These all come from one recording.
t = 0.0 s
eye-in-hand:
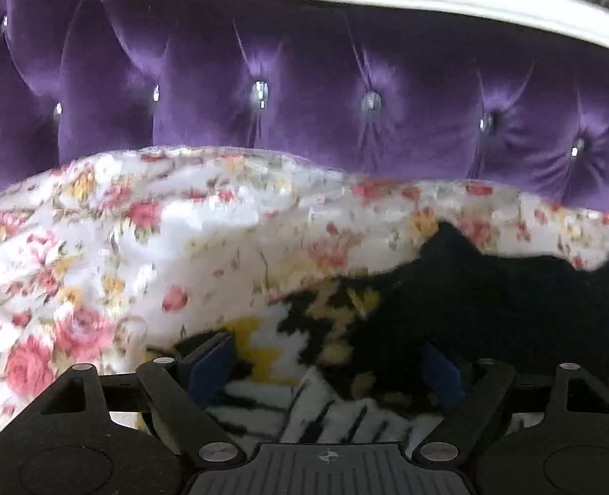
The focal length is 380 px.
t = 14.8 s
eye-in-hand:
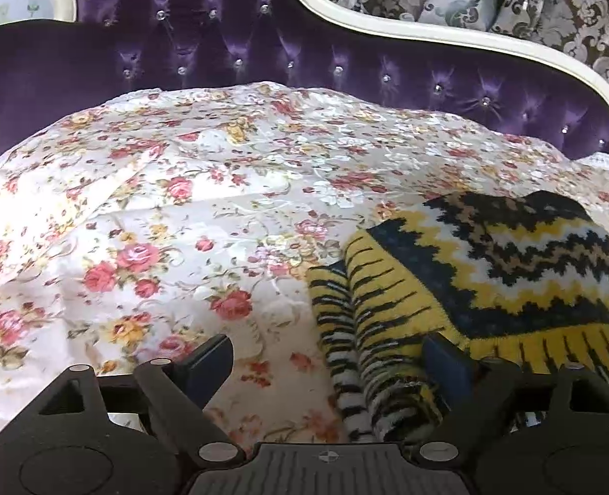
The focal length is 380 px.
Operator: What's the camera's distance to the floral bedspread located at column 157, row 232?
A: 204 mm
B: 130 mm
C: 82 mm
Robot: A
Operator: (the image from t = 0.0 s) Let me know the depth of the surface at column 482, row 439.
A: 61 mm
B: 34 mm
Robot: A
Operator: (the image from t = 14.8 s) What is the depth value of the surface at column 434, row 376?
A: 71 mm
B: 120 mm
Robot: B
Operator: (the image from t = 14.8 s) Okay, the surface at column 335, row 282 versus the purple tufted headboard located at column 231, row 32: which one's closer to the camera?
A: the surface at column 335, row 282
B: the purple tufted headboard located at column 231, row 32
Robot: A
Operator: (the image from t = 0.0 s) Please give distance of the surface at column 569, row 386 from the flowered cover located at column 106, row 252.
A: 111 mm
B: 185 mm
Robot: B
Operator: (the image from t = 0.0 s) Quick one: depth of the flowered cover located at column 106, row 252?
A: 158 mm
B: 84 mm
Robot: A
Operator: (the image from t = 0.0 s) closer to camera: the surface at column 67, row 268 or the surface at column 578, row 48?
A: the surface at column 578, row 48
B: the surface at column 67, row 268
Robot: B
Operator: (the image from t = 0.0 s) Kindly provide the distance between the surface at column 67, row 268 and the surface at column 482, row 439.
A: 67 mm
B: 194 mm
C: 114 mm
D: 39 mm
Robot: B
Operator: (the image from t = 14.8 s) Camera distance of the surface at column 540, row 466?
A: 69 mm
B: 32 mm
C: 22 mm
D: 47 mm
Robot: D
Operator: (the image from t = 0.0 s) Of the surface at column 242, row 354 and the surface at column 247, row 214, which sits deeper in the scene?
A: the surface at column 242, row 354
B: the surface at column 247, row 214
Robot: B
